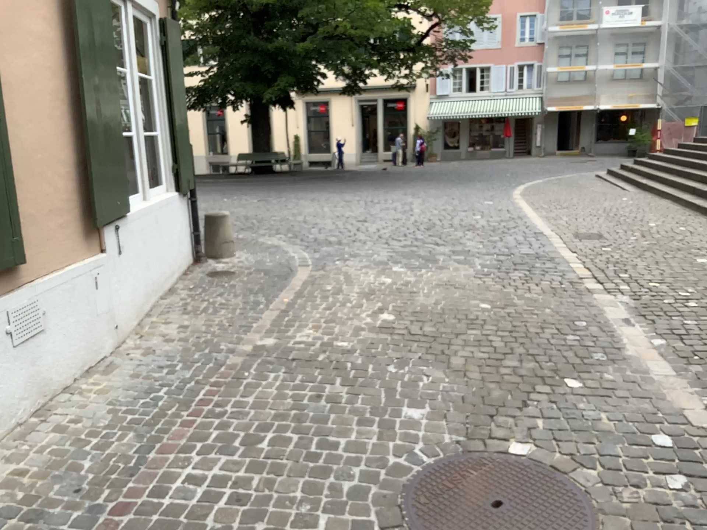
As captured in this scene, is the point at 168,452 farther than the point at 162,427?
No

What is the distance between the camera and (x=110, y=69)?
4387 millimetres

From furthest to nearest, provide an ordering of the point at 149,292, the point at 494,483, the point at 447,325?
the point at 149,292 → the point at 447,325 → the point at 494,483

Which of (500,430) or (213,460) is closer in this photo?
(213,460)

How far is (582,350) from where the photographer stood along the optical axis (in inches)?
147

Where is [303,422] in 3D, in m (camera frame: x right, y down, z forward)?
(-0.22, 0.77, 2.92)

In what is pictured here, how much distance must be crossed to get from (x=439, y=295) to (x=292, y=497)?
2.80 m

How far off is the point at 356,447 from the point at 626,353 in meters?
1.99

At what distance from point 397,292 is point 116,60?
2860 millimetres

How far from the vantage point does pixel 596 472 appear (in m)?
2.44

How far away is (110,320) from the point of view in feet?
12.7

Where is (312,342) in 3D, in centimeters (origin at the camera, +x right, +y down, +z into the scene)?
(-24, 51, 395)

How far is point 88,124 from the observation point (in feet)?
12.9

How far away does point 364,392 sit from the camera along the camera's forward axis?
3227 mm

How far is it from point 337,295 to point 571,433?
2508mm

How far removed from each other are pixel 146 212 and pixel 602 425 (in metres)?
3.61

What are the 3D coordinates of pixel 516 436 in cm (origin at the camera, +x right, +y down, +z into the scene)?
(78, 79, 275)

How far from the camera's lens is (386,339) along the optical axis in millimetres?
3992

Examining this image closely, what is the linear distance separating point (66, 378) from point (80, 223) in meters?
0.90

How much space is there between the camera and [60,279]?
3248mm

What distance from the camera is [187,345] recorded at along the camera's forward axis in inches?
153

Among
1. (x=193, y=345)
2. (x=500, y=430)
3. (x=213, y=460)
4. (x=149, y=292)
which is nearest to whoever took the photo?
(x=213, y=460)

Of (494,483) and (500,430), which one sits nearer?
(494,483)
